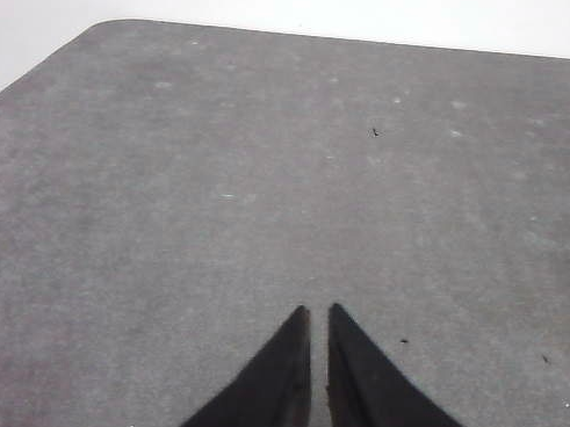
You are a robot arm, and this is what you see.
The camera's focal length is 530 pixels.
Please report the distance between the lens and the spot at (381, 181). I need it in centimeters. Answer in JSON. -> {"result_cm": 40.6}
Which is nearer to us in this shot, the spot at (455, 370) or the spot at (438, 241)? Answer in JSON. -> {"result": "spot at (455, 370)"}
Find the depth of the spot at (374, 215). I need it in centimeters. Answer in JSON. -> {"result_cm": 36.8}
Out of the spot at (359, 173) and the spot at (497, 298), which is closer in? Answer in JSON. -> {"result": "spot at (497, 298)"}
